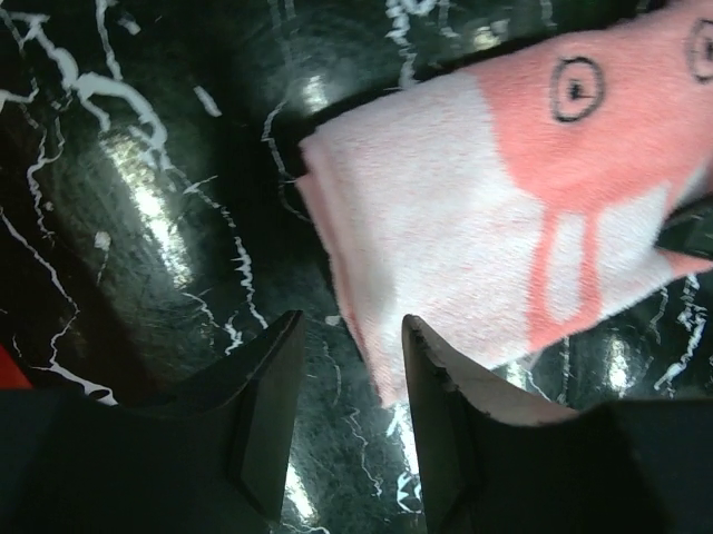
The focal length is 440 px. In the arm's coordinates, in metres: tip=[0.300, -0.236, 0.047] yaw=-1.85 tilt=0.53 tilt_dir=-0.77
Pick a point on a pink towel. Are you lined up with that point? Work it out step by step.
Pink towel: at (491, 200)
Where the gripper would land: (337, 298)
Error right in the picture ≈ 0.051 m
Error up in the picture ≈ 0.040 m
Picture right, in the arm's axes = (cos(yaw), sin(yaw)) = (cos(-1.85), sin(-1.85)) = (-0.276, -0.961)
Picture up, in the arm's axes = (-sin(yaw), cos(yaw)) = (0.961, -0.276)
Move = error right × picture right + error up × picture up = 0.051 × (-0.276, -0.961) + 0.040 × (0.961, -0.276) = (0.024, -0.060) m
Goal = tip + move = (0.300, -0.236) + (0.024, -0.060) = (0.324, -0.296) m
Length of the move = √(0.024² + (-0.060)²) = 0.065 m
Lined up (within 0.02 m)? 0.065 ≥ 0.02, so no
